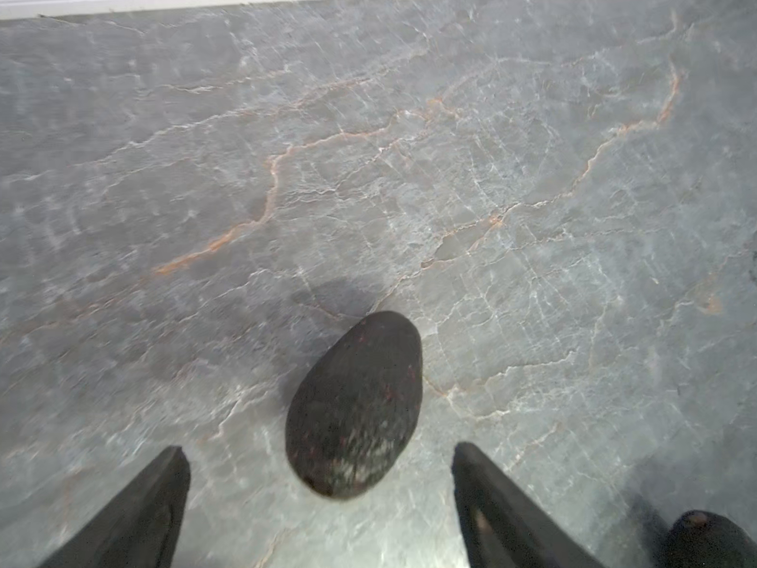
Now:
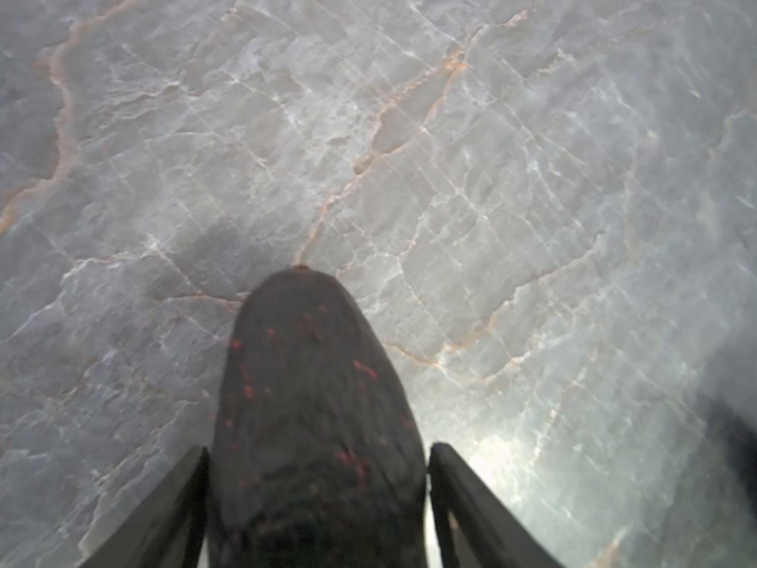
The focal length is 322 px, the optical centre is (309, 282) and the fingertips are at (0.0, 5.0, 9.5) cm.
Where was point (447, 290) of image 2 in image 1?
[462, 353]
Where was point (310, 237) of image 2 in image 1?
[387, 295]
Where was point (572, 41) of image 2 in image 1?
[574, 226]
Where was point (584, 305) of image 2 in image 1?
[553, 393]
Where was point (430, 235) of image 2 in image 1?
[459, 316]
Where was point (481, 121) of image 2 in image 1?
[505, 258]
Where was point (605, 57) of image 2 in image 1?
[595, 242]
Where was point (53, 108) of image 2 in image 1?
[268, 186]
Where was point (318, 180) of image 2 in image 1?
[399, 264]
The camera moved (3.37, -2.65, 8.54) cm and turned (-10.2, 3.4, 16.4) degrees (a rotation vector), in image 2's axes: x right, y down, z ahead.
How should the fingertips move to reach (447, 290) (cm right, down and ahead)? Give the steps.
Match in image 1: (462, 353)
Lens distortion: small, but non-square pixels can throw off triangulation
Depth ~ 13.6 cm
Right of the camera = (x - centre x) * depth / focal length = (447 - 309) * 13.6 / 322 = 5.8 cm
Down from the camera = (y - centre y) * depth / focal length = (290 - 282) * 13.6 / 322 = 0.3 cm
From the fingertips = (right, down, depth) - fingertips = (5.8, 0.3, 13.6) - (0.0, 5.0, 9.5) = (5.8, -4.7, 4.1) cm
If I closed now, would that point be between the fingertips? no
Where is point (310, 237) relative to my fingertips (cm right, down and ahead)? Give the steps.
Match in image 1: (387, 295)
Lens distortion: small
With the camera's turn undone = (387, 295) rotated by (10.2, -3.4, -16.4) degrees = (361, 218)
Shift in x = 361 - 310 = 51 px
Pixels from centre = 361 - 309 = 52 px
Depth = (focal length * move right - pixels from centre * move ahead) / shift = (322 * 3.37 - 52 * 8.54) / 51 = (1085.14 - 444.08) / 51 = 641.06 / 51 = 12.6 cm
Right of the camera = (x - centre x) * depth / focal length = (310 - 309) * 12.6 / 322 = 0.0 cm
Down from the camera = (y - centre y) * depth / focal length = (237 - 282) * 12.6 / 322 = -1.8 cm
From the fingertips = (right, down, depth) - fingertips = (0.0, -1.8, 12.6) - (0.0, 5.0, 9.5) = (0.0, -6.8, 3.1) cm
If I closed now, would that point be between the fingertips? no
